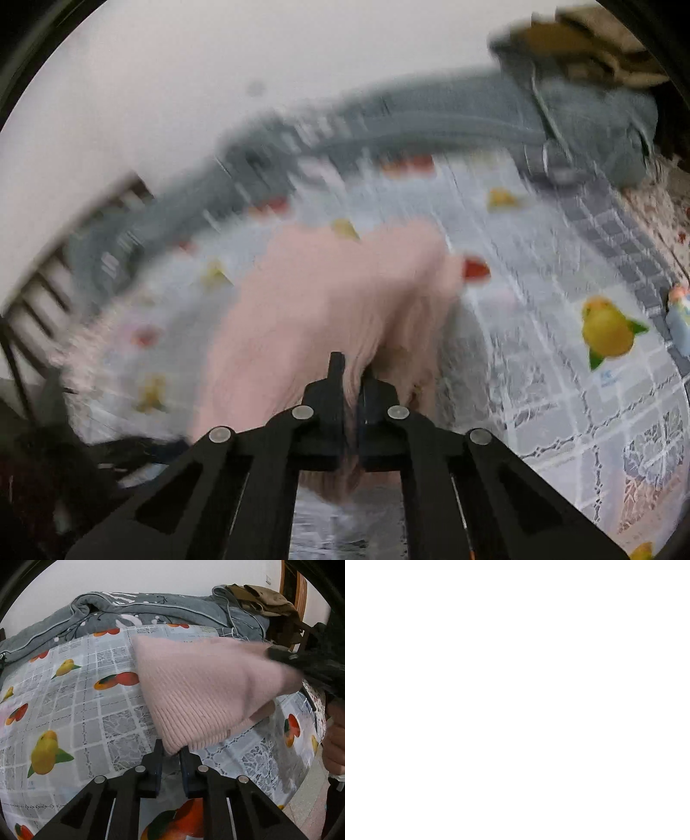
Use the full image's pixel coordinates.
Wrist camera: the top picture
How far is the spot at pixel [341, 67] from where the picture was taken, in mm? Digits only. 575
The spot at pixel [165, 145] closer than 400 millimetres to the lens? No.
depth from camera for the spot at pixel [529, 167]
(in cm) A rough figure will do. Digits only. 30
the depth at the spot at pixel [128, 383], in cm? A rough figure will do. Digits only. 27
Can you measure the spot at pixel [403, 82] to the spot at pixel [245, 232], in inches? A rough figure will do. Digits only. 24
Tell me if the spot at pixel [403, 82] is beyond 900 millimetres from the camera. No.
